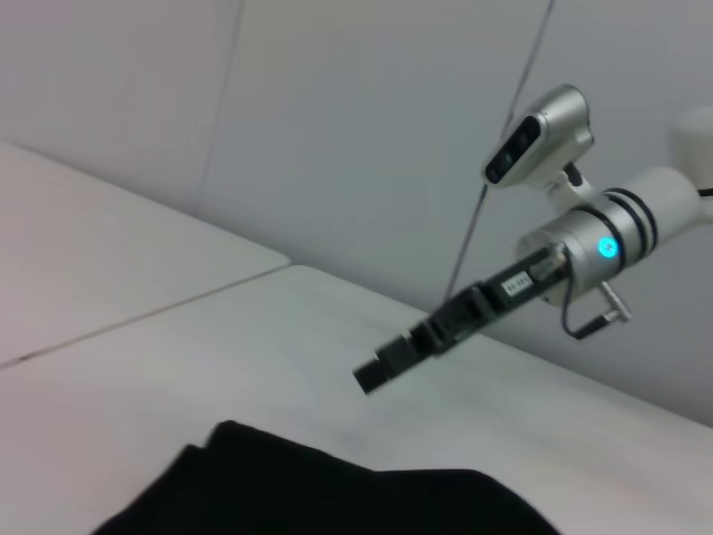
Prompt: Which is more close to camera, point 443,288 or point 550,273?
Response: point 550,273

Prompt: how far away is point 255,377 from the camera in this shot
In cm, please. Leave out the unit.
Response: 55.1

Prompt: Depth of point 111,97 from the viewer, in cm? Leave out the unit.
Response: 94.3

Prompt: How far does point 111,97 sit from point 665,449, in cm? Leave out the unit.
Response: 80.5

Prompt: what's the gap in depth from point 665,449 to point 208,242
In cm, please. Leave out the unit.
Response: 19.1

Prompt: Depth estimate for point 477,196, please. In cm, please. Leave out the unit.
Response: 82.7

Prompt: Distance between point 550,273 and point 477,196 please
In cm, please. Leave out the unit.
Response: 37.9

